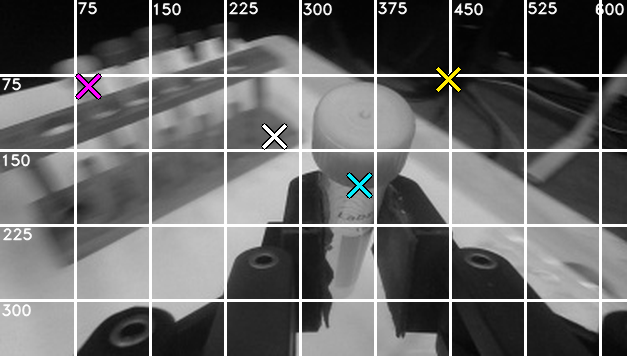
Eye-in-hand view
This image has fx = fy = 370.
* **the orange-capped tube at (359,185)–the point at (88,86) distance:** 0.250 m
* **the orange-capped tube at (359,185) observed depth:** 0.068 m
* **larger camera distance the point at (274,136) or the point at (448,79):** the point at (448,79)
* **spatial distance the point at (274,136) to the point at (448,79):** 1.449 m
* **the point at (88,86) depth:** 0.248 m
